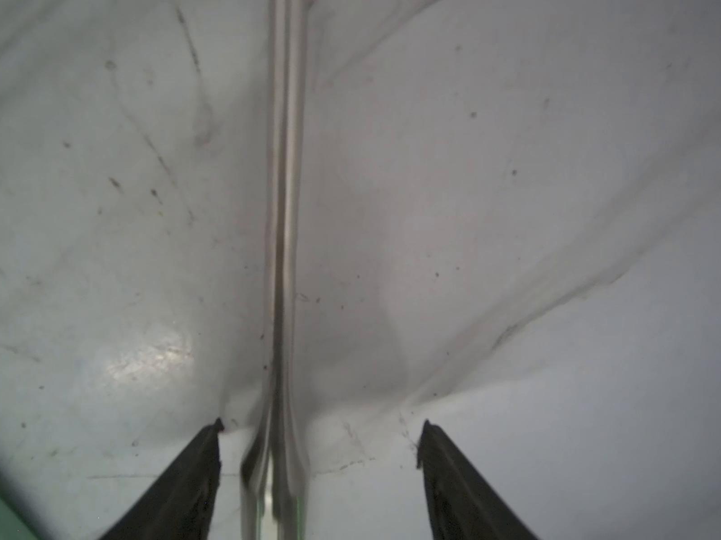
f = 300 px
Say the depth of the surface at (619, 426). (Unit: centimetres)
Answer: I'd estimate 14.4 cm.
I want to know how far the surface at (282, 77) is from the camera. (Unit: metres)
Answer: 0.071 m.
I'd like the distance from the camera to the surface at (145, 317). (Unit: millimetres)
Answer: Looks like 80 mm.
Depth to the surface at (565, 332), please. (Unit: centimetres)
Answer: Somewhere near 12.0 cm.
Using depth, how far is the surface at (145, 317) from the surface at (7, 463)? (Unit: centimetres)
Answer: Estimated: 6.7 cm.
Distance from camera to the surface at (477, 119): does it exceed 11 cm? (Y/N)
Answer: N
